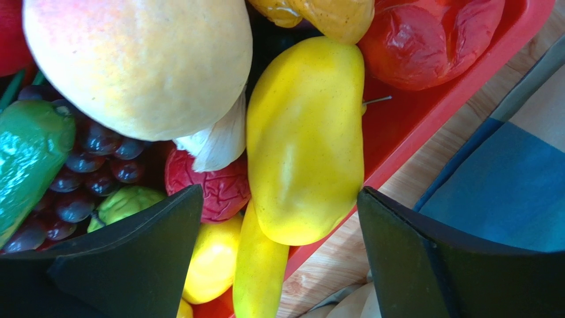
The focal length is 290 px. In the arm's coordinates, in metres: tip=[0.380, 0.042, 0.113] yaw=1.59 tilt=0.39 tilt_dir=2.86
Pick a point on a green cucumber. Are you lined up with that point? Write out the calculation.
Green cucumber: at (38, 128)
Going straight down, the gripper lands at: (277, 190)
Error right in the picture ≈ -0.102 m
Error up in the picture ≈ 0.041 m
Picture right, in the arm's axes = (cos(yaw), sin(yaw)) = (cos(1.59), sin(1.59)) = (-0.019, 1.000)
Picture up, in the arm's axes = (-sin(yaw), cos(yaw)) = (-1.000, -0.019)
Move = error right · picture right + error up · picture up = -0.102 · (-0.019, 1.000) + 0.041 · (-1.000, -0.019) = (-0.039, -0.103) m
Goal = tip + move = (0.380, 0.042) + (-0.039, -0.103) = (0.341, -0.061) m
Length of the move = √((-0.039)² + (-0.103)²) = 0.110 m
Lined up (within 0.02 m)? 0.110 ≥ 0.02, so no
